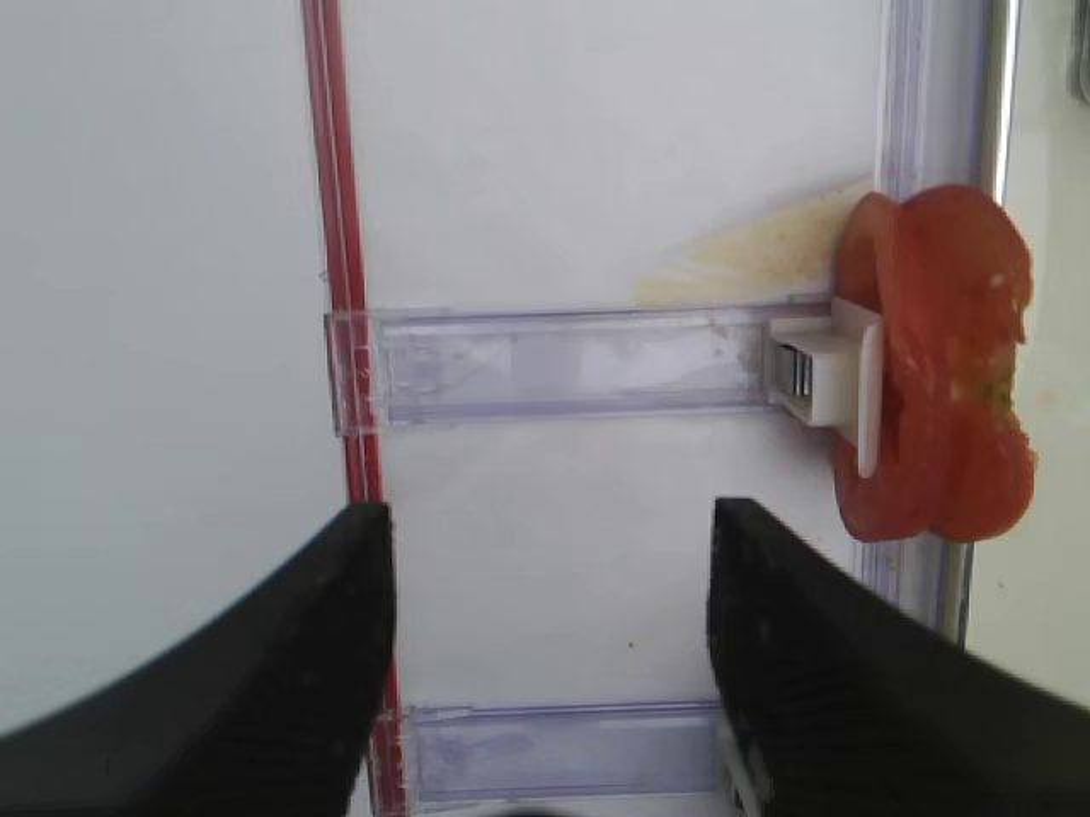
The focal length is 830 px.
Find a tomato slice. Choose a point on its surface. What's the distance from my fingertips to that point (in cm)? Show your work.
Where the fingertips would meet: at (554, 561), depth ≈ 12.1 cm
Tomato slice: at (883, 276), depth ≈ 20.7 cm
Ahead = object depth - fingertip depth = 20.7 - 12.1 = 8.6 cm
Right of the fingertips ≈ 8.2 cm
Down from the fingertips ≈ -5.1 cm
Total distance = √(ahead² + right² + down²) = √(8.6² + 8.2² + (-5.1)²) = 12.9 cm
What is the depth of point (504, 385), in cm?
26.3
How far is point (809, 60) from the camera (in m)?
0.240
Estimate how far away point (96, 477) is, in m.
0.271
